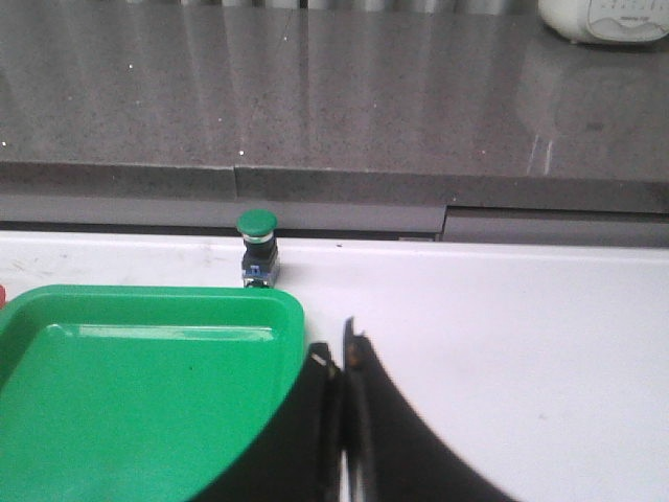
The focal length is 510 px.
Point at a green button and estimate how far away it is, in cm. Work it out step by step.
Pixel: (256, 222)
Edges: (237, 223), (276, 223)
Size in pixels = 276 - 237 = 39 px
Physical size ~ 3.6 cm
Depth = focal length * physical size / size in pixels = 510 * 3.6 / 39 = 47.1 cm
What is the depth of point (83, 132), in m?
0.576
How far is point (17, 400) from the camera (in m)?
0.410
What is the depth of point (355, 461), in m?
0.082
